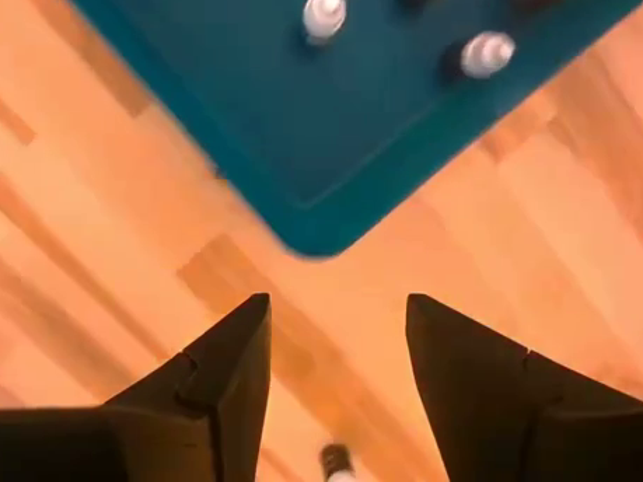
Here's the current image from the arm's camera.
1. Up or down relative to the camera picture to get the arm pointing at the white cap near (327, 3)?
up
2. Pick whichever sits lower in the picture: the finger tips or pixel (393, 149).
the finger tips
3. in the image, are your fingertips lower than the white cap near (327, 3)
yes
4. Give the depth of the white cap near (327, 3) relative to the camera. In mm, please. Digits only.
193
